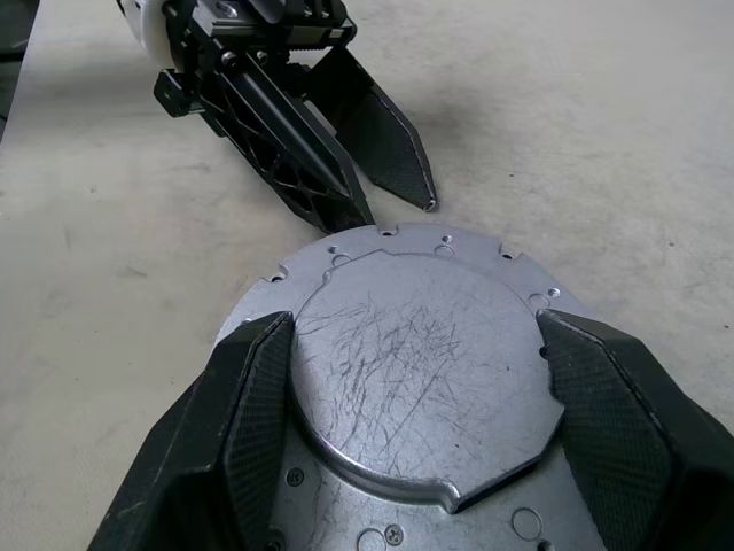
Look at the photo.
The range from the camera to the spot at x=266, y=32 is 13.9cm.
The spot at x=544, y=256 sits 15.5cm from the camera.
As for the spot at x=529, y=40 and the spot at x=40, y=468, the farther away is the spot at x=529, y=40.
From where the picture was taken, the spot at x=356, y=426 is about 8.5cm away.
